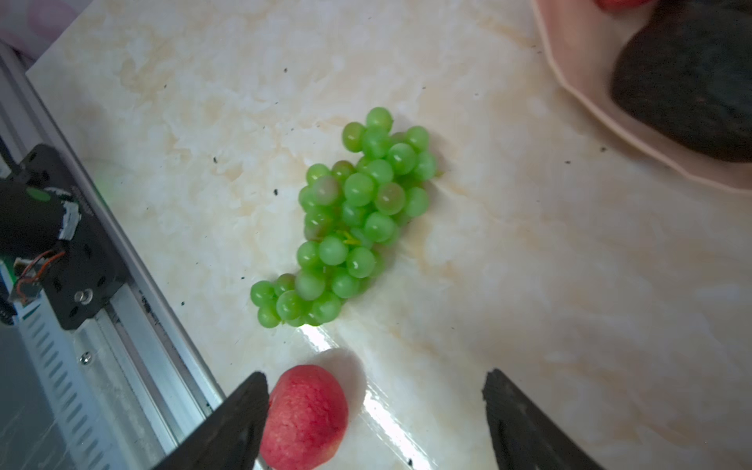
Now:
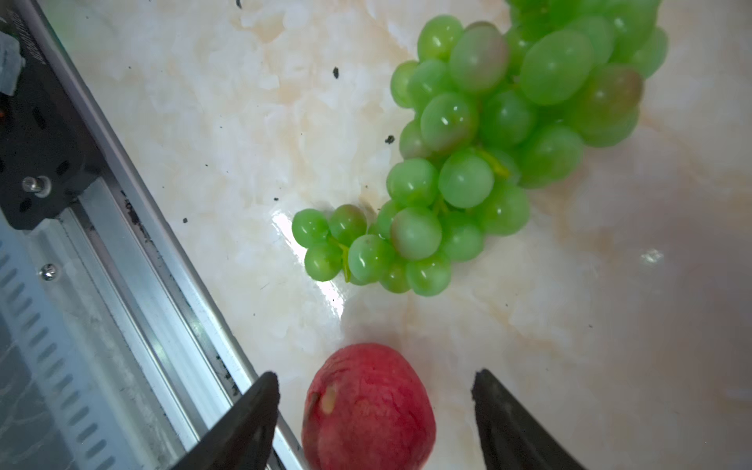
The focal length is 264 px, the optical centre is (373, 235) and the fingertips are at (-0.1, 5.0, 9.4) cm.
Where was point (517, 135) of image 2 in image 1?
[356, 221]
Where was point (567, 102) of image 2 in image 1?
[372, 202]
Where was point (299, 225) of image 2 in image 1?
[254, 293]
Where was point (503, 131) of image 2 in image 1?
[348, 220]
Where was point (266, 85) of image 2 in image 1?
[233, 206]
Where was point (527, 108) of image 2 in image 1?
[356, 208]
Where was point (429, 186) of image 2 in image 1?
[315, 256]
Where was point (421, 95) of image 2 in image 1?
[307, 207]
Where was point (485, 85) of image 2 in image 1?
[328, 202]
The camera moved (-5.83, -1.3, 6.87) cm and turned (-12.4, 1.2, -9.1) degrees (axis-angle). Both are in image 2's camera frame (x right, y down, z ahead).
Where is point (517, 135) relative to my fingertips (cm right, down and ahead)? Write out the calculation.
Match in image 1: (356, 221)
Lens distortion: small
Without the rotation = (356, 221) rotated by (12.4, -1.2, 9.1) degrees = (357, 159)
Disparity in x = 357 − 517 = -160 px
Pixels from centre = 357 − 373 = -16 px
Depth = (focal length × move right − pixels from centre × move ahead) ÷ disparity = (264 × (-5.83) − (-16) × 6.87) ÷ (-160) = (-1539.12 − (-109.92)) ÷ (-160) = -1429.2 ÷ (-160) = 8.9 cm
Right of the camera ≈ 4.9 cm
Down from the camera ≈ -3.2 cm
From the fingertips = (right, down, depth) − fingertips = (4.9, -3.2, 8.9) − (-0.1, 5.0, 9.4) = (5.0, -8.2, -0.5) cm
Would the fingertips close on that exact spot? no
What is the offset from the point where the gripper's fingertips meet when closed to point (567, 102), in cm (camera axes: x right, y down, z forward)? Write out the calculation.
Match in image 1: (372, 202)
Lens distortion: small
Without the rotation = (372, 202) rotated by (12.4, -1.2, 9.1) degrees = (376, 141)
Disparity in x = 376 − 567 = -191 px
Pixels from centre = 376 − 373 = 3 px
Depth = (focal length × move right − pixels from centre × move ahead) ÷ disparity = (264 × (-5.83) − 3 × 6.87) ÷ (-191) = (-1539.12 − 20.61) ÷ (-191) = -1559.73 ÷ (-191) = 8.2 cm
Right of the camera ≈ 6.0 cm
Down from the camera ≈ -3.9 cm
From the fingertips = (right, down, depth) − fingertips = (6.0, -3.9, 8.2) − (-0.1, 5.0, 9.4) = (6.1, -8.9, -1.2) cm
Would the fingertips close on that exact spot? no
